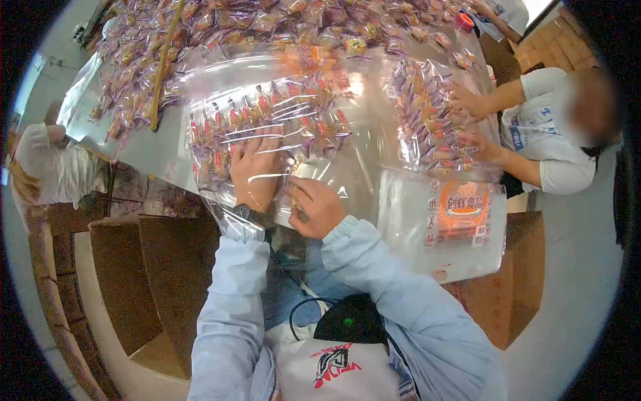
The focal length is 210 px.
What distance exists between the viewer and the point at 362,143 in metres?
0.445

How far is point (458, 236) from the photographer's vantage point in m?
0.414

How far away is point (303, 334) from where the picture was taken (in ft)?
1.213

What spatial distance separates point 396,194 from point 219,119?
0.403 metres

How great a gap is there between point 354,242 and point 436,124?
0.337m

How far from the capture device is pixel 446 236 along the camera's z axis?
41.1 centimetres

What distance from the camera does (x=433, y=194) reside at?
1.338ft

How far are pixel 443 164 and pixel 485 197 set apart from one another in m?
0.192

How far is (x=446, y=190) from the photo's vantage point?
407mm

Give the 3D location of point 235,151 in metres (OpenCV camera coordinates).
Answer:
(-0.150, -0.088, 0.355)

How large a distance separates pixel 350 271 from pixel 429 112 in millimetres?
405

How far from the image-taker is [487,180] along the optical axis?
0.404 meters

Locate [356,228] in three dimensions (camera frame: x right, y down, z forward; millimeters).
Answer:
(75, 57, 377)

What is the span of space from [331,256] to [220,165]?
0.282 metres

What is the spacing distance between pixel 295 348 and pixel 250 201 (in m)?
0.301

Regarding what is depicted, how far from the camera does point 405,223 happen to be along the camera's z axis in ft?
1.350

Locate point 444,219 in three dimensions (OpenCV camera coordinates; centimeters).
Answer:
(30.1, 4.9, 41.2)

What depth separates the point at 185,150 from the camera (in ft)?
1.384
